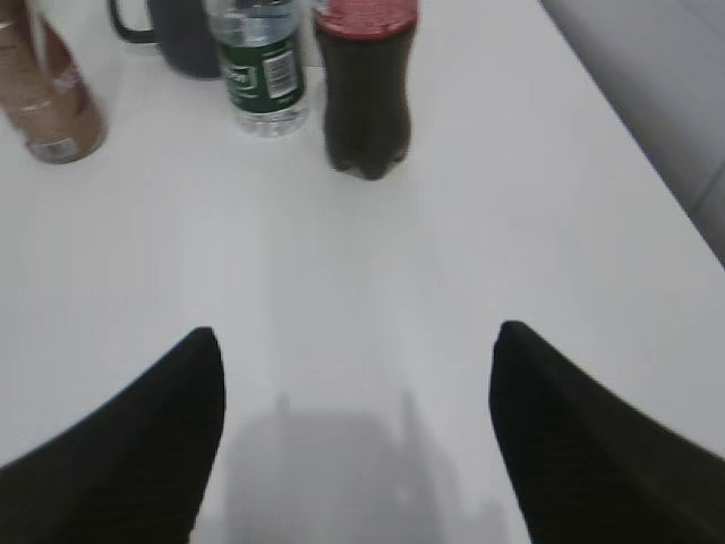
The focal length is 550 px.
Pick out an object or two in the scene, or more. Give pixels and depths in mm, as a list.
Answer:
- dark cola bottle (366, 92): 282 mm

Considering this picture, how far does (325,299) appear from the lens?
30.5 cm

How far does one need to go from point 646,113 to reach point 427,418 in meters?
0.311

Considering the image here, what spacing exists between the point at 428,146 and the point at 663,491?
1.069 ft

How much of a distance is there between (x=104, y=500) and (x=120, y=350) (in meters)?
0.244

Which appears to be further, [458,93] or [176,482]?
[458,93]

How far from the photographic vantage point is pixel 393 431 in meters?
0.262

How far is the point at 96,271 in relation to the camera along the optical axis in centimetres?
32.2

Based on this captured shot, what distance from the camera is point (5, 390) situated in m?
0.282

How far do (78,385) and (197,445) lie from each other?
0.699ft

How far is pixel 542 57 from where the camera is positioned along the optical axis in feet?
1.392

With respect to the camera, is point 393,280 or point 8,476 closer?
point 8,476

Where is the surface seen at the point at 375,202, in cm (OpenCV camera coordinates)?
(0.6, -3.1, 34.5)

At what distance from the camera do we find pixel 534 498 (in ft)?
0.324

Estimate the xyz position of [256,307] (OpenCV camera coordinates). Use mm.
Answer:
(-59, 31, 303)

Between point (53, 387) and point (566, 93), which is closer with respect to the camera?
point (53, 387)

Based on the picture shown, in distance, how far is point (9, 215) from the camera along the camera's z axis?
348 mm

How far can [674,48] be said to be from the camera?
0.386 meters
